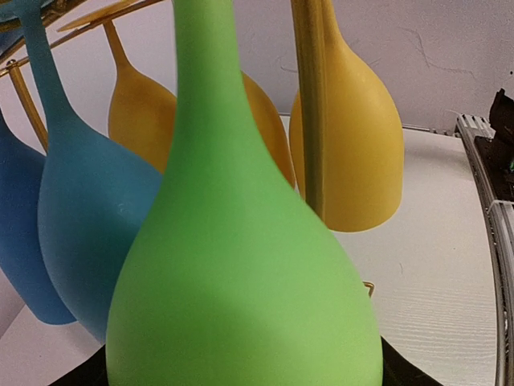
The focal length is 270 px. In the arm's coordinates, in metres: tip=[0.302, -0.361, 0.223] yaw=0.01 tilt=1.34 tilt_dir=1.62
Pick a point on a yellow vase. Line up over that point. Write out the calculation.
Yellow vase: at (363, 142)
Where the gripper would land: (249, 330)
Offset right in the image ≈ 0.065 m
Offset up in the image ≈ 0.082 m
Image right, in the arm's axes = (cos(yaw), sin(yaw)) = (cos(0.01), sin(0.01)) = (1.000, 0.010)
Image up, in the arm's axes = (-sin(yaw), cos(yaw)) = (-0.010, 1.000)
Move = offset right · image right + offset up · image up = 0.065 · (1.000, 0.010) + 0.082 · (-0.010, 1.000) = (0.064, 0.083) m
Target = tip + move = (0.302, -0.361) + (0.064, 0.083) = (0.366, -0.278) m
Distance to move = √(0.064² + 0.083²) = 0.105 m
Already lined up (within 0.02 m)? 0.105 ≥ 0.02, so no
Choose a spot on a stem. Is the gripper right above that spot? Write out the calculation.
Stem: at (307, 15)
Where the gripper would land: (249, 330)
Offset right in the image ≈ 0.036 m
Offset up in the image ≈ 0.058 m
Image right, in the arm's axes = (cos(yaw), sin(yaw)) = (cos(0.01), sin(0.01)) = (1.000, 0.010)
Image up, in the arm's axes = (-sin(yaw), cos(yaw)) = (-0.010, 1.000)
Move = offset right · image right + offset up · image up = 0.036 · (1.000, 0.010) + 0.058 · (-0.010, 1.000) = (0.035, 0.058) m
Target = tip + move = (0.302, -0.361) + (0.035, 0.058) = (0.337, -0.303) m
Distance to move = √(0.035² + 0.058²) = 0.068 m
Lined up (within 0.02 m)? 0.068 ≥ 0.02, so no
